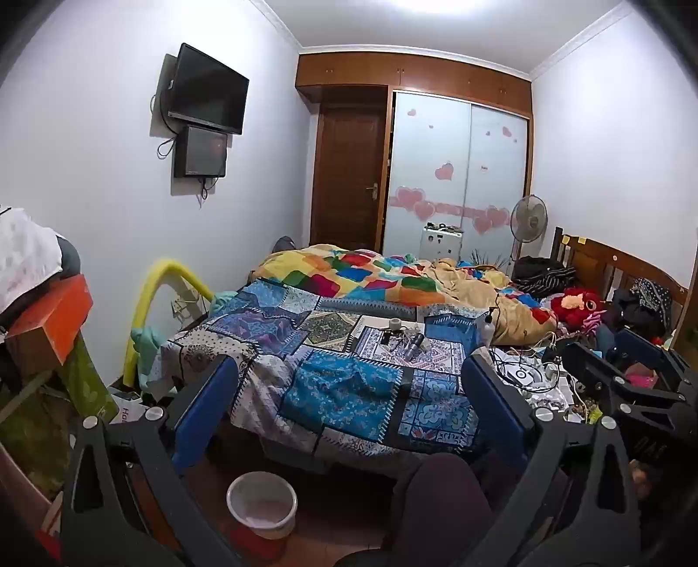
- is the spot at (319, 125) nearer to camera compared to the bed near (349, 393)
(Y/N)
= N.
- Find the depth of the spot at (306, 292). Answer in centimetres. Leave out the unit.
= 113.3
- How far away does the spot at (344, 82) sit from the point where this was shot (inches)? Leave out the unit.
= 87.1
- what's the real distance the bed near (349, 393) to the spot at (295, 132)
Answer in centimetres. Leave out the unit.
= 284.8
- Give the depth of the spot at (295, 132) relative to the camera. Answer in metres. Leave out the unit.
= 2.618
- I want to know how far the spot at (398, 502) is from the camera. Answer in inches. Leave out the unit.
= 13.0
